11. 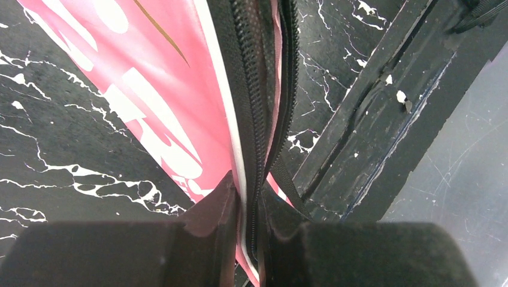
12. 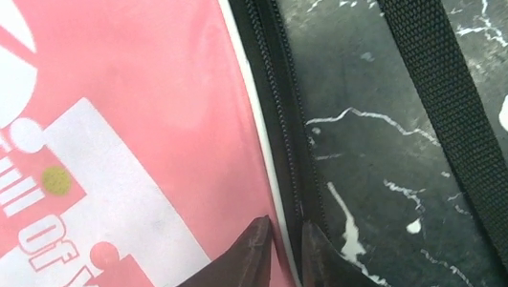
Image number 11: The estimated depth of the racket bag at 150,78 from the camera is 228 millimetres.
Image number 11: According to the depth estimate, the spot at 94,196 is 241 millimetres from the camera.
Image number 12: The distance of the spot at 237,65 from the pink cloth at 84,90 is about 56 millimetres.
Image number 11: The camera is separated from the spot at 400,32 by 295 millimetres.
